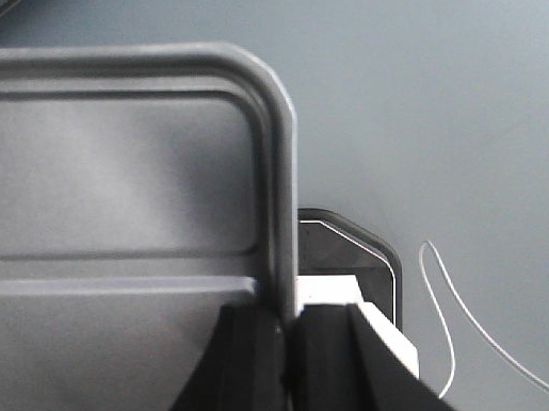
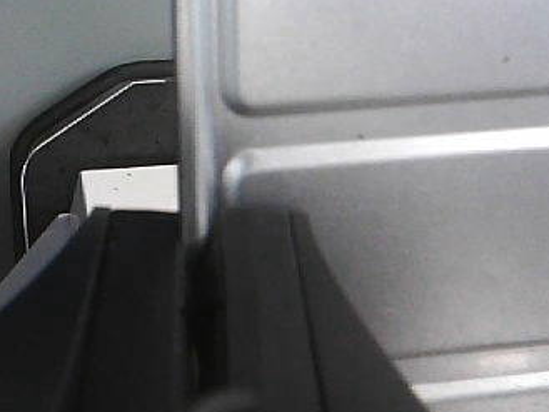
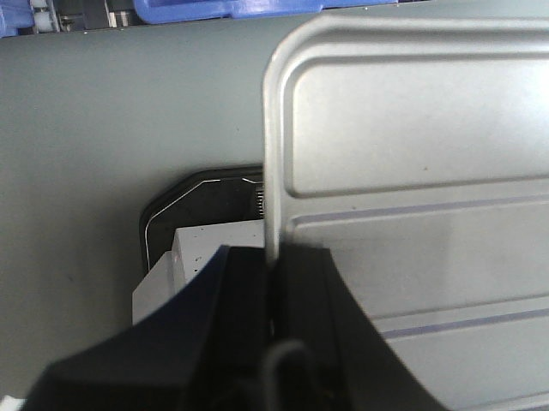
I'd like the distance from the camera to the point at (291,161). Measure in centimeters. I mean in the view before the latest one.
13.2 cm
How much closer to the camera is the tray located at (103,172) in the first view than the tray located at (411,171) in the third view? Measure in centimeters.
2.3 cm
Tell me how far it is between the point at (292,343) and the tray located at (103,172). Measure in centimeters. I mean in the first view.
5.5 cm
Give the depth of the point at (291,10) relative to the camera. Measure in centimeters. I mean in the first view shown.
92.5 cm
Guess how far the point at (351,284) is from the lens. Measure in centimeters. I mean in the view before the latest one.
14.6 cm
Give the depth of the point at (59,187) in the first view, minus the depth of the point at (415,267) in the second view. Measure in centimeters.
-2.9 cm
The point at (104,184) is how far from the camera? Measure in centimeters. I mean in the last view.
90.3 cm
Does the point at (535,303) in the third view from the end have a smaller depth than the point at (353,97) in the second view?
No
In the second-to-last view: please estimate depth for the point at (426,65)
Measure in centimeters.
13.4 cm
